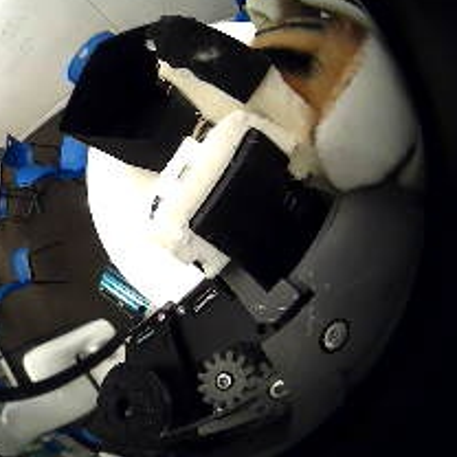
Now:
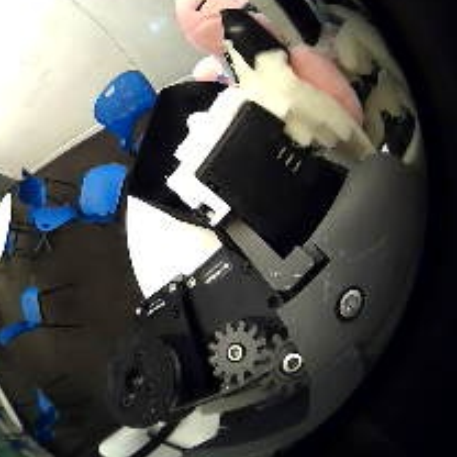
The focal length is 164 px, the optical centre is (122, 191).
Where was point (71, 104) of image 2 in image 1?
[53, 68]
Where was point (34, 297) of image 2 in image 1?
[24, 257]
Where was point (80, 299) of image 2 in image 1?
[66, 256]
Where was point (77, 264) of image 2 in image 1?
[64, 224]
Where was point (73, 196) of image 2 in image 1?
[55, 157]
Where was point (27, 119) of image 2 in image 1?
[10, 87]
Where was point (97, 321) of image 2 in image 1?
[82, 276]
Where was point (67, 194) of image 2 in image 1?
[50, 156]
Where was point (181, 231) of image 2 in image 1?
[127, 174]
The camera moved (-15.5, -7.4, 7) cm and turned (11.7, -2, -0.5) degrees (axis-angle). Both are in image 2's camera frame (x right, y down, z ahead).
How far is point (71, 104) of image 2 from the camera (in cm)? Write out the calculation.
Same point in image 1: (53, 68)
Lens distortion: too large to triangulate
Depth ≈ 214.1 cm
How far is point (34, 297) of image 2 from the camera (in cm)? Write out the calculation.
Same point in image 1: (24, 257)
Lens distortion: too large to triangulate
Depth ≈ 141.1 cm
